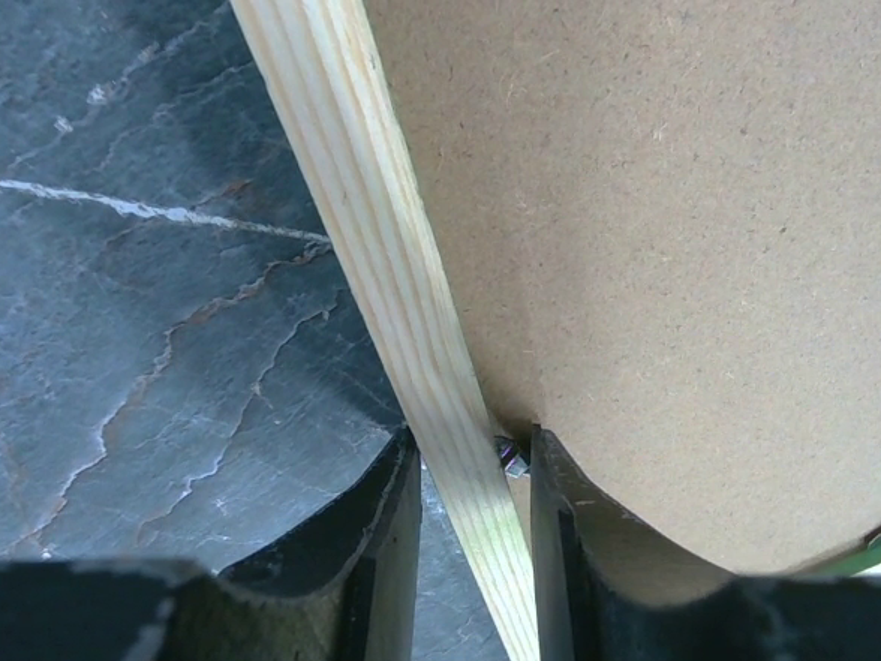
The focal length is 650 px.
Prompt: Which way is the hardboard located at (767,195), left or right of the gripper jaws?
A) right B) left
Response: A

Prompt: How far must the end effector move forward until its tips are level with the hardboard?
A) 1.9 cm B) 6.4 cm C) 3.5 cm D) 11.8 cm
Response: C

